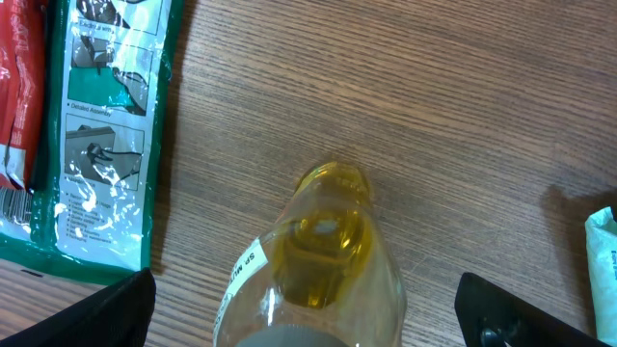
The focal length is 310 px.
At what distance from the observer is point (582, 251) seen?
180 millimetres

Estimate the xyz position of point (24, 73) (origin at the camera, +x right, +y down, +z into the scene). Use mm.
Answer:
(-167, -59, 185)

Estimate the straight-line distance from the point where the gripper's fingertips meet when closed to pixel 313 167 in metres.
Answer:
0.106

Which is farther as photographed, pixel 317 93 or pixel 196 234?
pixel 196 234

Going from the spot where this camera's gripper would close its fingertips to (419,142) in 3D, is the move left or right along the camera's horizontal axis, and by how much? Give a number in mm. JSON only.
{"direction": "right", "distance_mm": 67}

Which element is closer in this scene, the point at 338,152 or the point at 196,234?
the point at 338,152

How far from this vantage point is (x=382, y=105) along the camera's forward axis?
18.2 cm

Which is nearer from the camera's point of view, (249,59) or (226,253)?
(249,59)

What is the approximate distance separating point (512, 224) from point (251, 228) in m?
0.159

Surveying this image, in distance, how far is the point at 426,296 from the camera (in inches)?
7.75

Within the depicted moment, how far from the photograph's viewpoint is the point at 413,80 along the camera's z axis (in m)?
0.178

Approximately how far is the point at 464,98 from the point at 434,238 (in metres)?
0.084

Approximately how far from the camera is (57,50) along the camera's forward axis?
0.185 m

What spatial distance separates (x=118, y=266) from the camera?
21.1 centimetres

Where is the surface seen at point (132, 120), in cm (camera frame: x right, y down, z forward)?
(-10.4, -3.2, 18.6)

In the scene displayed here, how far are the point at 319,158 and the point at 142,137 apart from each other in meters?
0.109

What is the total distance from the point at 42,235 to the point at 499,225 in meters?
0.297

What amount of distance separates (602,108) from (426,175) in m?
0.097

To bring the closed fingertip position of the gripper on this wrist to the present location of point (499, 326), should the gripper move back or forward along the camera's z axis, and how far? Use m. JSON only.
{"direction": "back", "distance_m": 0.020}

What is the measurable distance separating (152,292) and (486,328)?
3.74 inches

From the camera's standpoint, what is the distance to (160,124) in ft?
0.633

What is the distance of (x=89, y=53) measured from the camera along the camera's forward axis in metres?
0.182

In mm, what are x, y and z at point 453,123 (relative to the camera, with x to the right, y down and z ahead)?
(85, -28, 178)

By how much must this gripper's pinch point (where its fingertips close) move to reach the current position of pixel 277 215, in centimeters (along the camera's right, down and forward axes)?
(-1.8, -0.8, 10.6)

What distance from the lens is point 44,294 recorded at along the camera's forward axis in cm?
23.6
